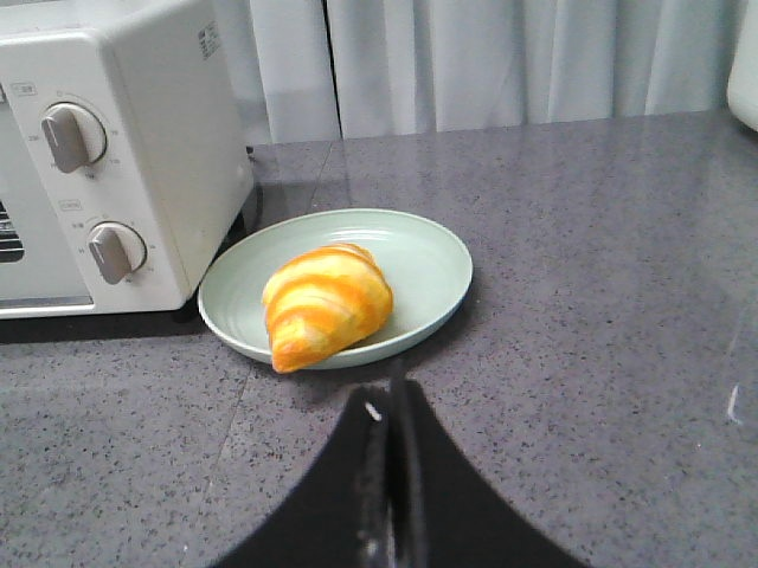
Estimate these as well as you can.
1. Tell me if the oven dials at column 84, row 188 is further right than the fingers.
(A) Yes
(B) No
(B) No
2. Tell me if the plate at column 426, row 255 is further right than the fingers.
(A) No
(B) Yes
(B) Yes
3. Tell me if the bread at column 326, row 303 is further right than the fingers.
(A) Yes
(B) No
(B) No
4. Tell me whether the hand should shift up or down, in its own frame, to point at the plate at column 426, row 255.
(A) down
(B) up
(A) down
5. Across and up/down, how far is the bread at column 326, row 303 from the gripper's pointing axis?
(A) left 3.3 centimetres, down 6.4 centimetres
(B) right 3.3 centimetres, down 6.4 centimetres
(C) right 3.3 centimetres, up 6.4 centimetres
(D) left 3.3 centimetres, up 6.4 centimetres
(A) left 3.3 centimetres, down 6.4 centimetres
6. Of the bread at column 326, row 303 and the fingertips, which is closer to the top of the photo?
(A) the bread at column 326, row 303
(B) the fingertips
(A) the bread at column 326, row 303
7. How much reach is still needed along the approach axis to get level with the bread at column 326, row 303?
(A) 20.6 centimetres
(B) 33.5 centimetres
(A) 20.6 centimetres
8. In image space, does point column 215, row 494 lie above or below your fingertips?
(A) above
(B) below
(B) below
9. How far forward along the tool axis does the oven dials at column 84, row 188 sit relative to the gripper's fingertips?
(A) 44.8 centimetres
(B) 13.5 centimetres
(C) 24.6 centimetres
(C) 24.6 centimetres
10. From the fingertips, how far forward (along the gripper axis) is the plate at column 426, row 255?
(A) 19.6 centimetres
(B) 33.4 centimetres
(B) 33.4 centimetres
